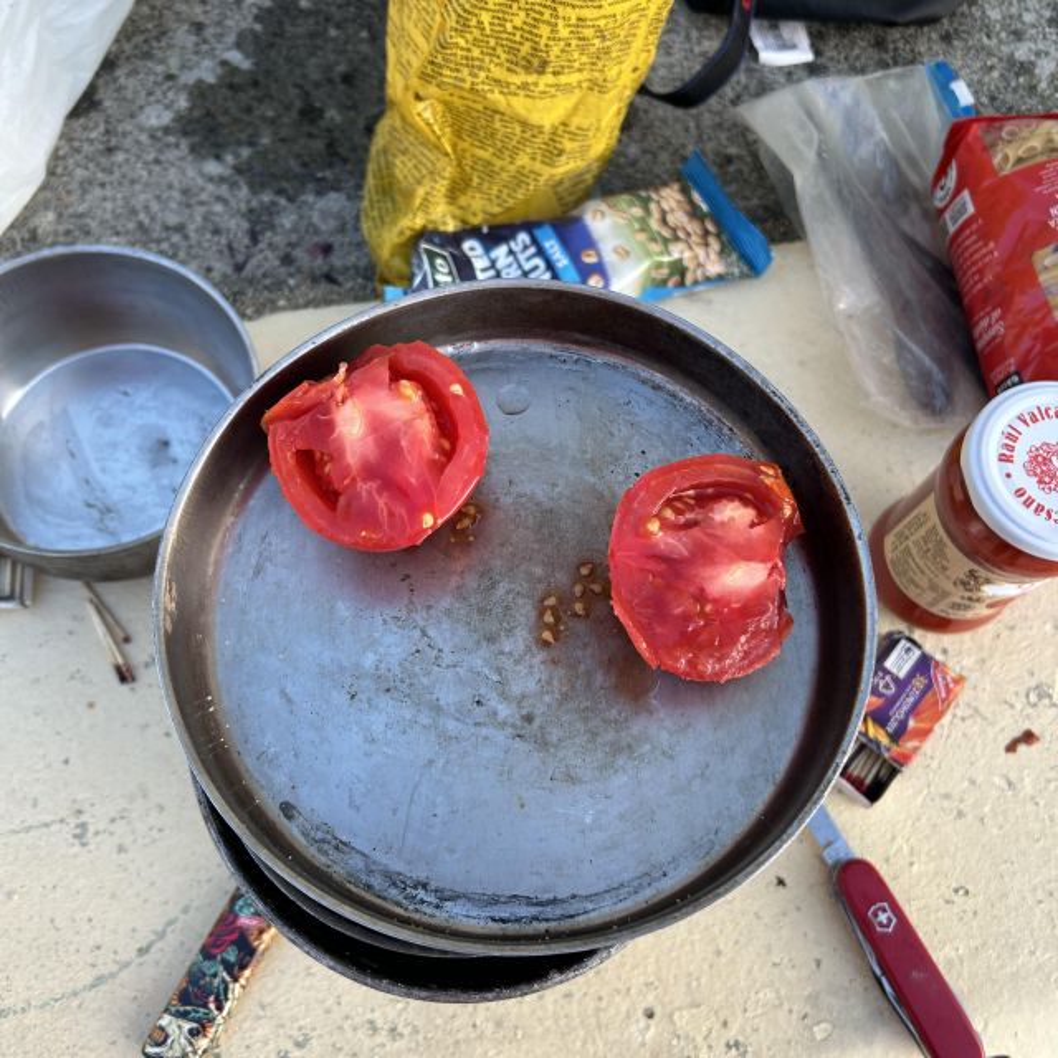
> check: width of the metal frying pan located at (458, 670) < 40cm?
Yes.
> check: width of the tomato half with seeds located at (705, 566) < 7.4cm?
Yes.
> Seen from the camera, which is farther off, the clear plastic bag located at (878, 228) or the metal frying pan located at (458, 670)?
The clear plastic bag.
